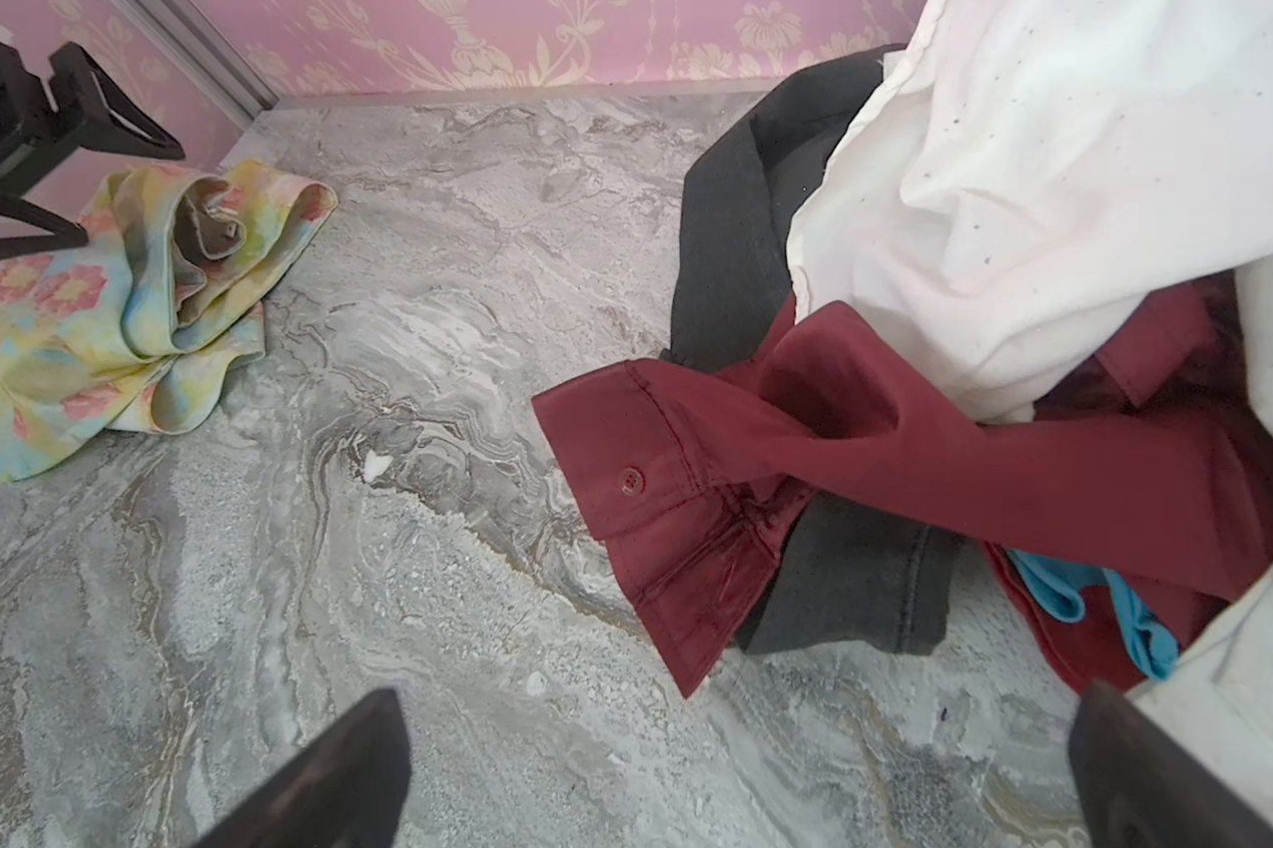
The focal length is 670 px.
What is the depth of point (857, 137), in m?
0.310
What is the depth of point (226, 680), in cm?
36.1
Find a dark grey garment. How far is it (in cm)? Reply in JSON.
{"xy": [864, 577], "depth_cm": 22.6}
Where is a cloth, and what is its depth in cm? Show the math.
Location: (119, 323)
Endpoints: (74, 250), (208, 414)
Apparent size = sqrt((208 - 74)**2 + (414 - 250)**2) = 212 px
Physical size ~ 14.8 cm
Distance from the camera = focal length * physical size / apparent size = 670 * 14.8 / 212 = 46.8 cm
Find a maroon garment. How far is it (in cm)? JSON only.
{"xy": [1143, 486], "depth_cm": 19.8}
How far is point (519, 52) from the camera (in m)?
0.588
